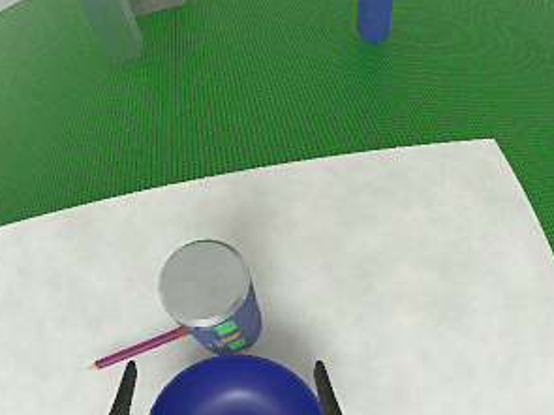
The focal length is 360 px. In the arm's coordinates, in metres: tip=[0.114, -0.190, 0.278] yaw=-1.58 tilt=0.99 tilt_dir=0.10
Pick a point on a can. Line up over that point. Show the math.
Can: at (211, 295)
Spot straight below the gripper: (266, 400)
Error right in the image ≈ -0.029 m
Error up in the image ≈ 0.066 m
Image right, in the arm's axes = (cos(yaw), sin(yaw)) = (cos(-1.58), sin(-1.58)) = (-0.009, -1.000)
Image up, in the arm's axes = (-sin(yaw), cos(yaw)) = (1.000, -0.009)
Move = error right × image right + error up × image up = -0.029 × (-0.009, -1.000) + 0.066 × (1.000, -0.009) = (0.066, 0.028) m
New position = tip + move = (0.114, -0.190) + (0.066, 0.028) = (0.180, -0.162) m
Distance to move = √(0.066² + 0.028²) = 0.072 m
Lined up already (within 0.02 m)? 0.072 ≥ 0.02, so no
